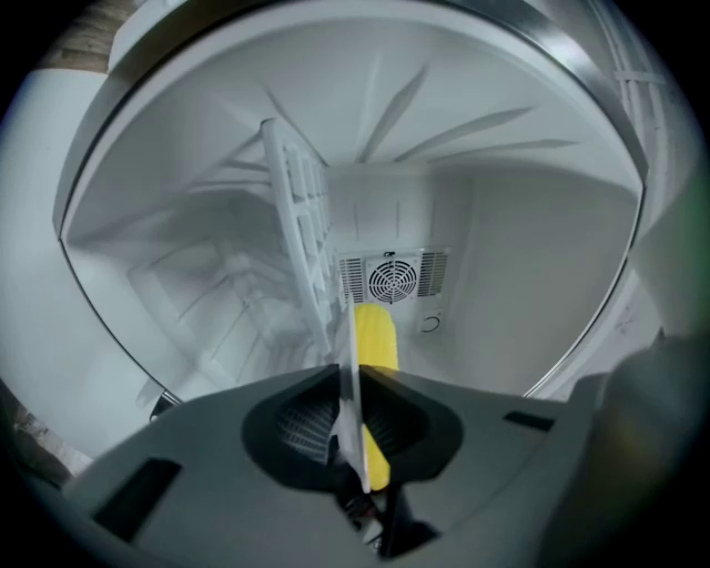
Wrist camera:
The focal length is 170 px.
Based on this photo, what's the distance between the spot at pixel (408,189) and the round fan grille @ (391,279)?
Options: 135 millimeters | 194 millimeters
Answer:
135 millimeters
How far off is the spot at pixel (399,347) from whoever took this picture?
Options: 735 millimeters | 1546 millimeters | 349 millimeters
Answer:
349 millimeters
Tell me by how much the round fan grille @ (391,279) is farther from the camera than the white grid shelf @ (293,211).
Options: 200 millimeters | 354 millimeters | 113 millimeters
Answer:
200 millimeters
